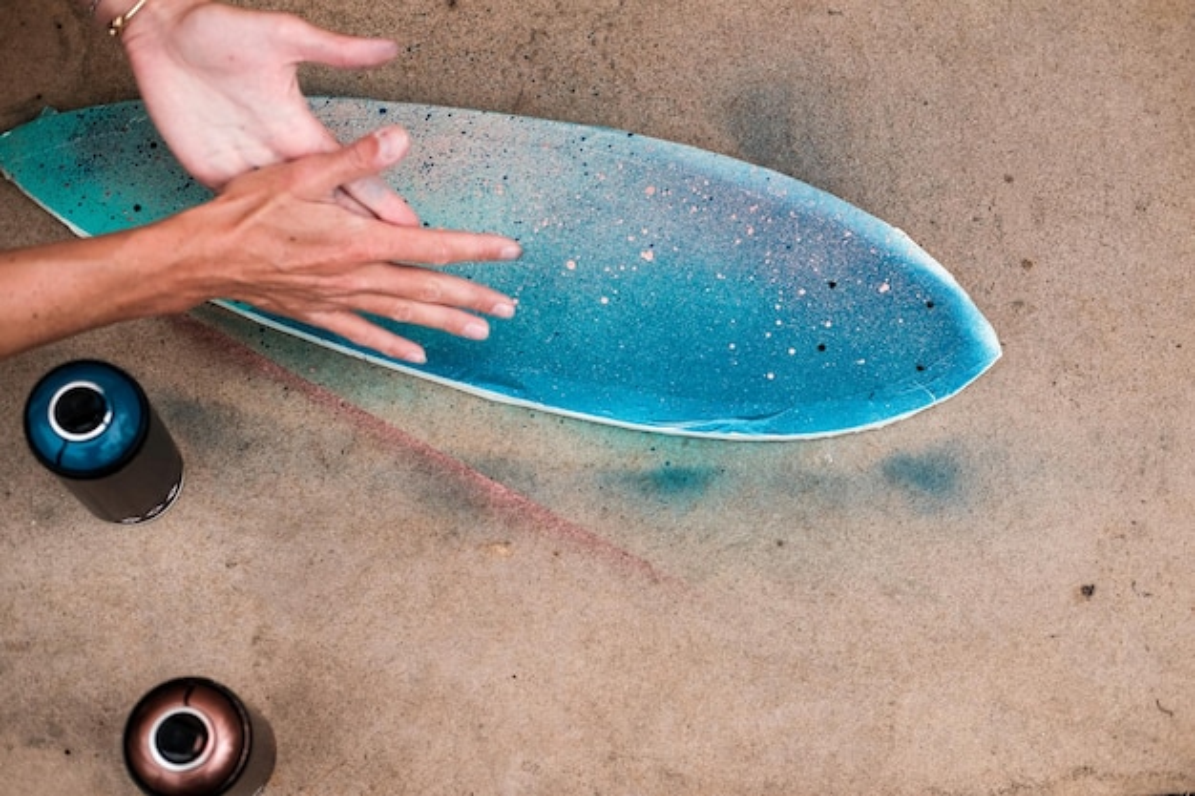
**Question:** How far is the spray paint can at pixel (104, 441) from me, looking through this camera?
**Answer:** around 77.8 centimeters

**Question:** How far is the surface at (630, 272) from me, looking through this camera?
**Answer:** around 95.5 centimeters

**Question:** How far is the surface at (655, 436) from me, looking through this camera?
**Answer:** around 95.7 centimeters

